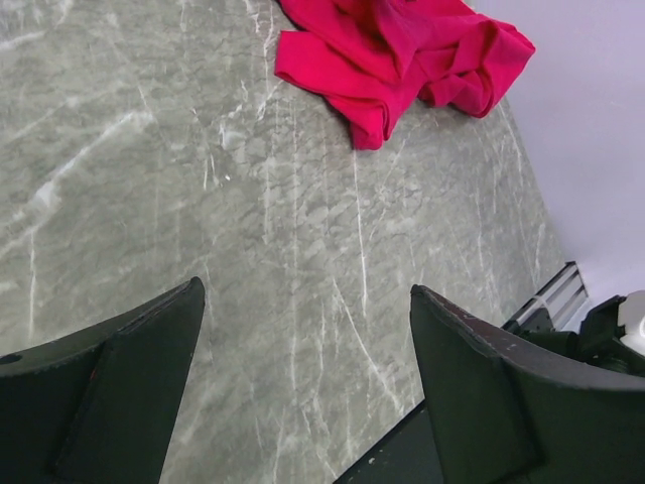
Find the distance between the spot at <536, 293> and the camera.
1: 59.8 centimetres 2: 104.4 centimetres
1: 59.8 centimetres
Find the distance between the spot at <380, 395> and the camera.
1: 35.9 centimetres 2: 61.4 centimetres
1: 35.9 centimetres
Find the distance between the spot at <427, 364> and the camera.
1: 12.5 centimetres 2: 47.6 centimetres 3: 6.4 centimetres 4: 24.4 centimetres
1: 12.5 centimetres
